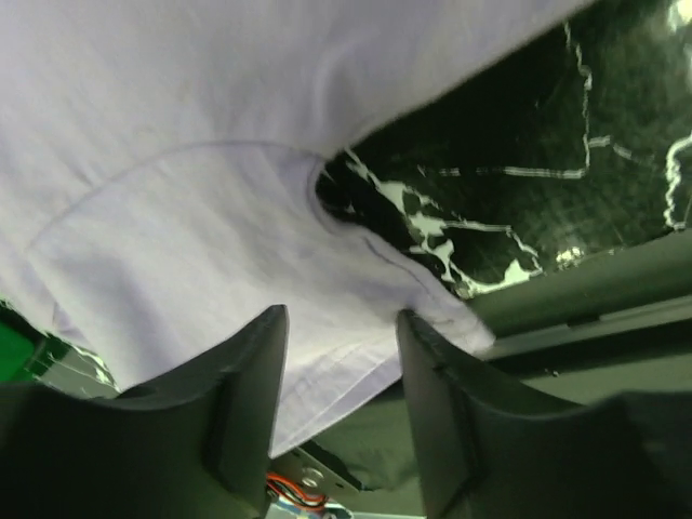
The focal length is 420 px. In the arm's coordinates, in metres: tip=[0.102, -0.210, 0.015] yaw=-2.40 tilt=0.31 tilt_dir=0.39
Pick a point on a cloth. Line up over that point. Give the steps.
Cloth: pixel (171, 129)
Going straight down, the gripper lands at: (348, 302)
Gap right in the image ≈ -0.056 m
Gap up in the image ≈ 0.059 m
Image right, in the arm's axes = (cos(yaw), sin(yaw)) = (cos(-2.40), sin(-2.40)) = (-0.737, -0.675)
Image up, in the arm's axes = (-sin(yaw), cos(yaw)) = (0.675, -0.737)
Move = gap right × image right + gap up × image up = -0.056 × (-0.737, -0.675) + 0.059 × (0.675, -0.737) = (0.081, -0.006) m
Target = tip + move = (0.102, -0.210) + (0.081, -0.006) = (0.183, -0.216) m
Distance to move = √(0.081² + (-0.006)²) = 0.081 m
Lined up before moving (within 0.02 m)? 0.081 ≥ 0.02, so no
